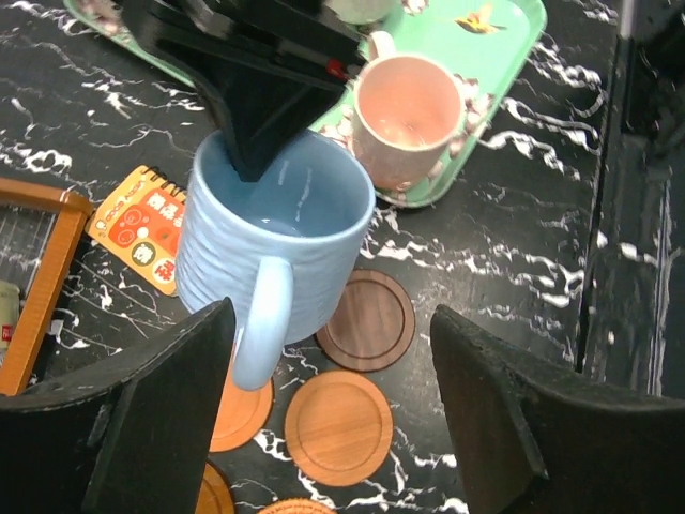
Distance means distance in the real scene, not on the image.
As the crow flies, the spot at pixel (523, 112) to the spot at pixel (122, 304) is 43.6 cm.
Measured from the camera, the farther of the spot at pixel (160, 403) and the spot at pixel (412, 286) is the spot at pixel (412, 286).
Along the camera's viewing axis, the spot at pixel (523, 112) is 43.8 cm out.
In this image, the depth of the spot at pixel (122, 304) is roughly 36.5 cm.
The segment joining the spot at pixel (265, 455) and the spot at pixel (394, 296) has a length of 17.1 cm.
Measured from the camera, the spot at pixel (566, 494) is 6.3 cm away.
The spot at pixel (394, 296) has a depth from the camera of 37.4 cm.
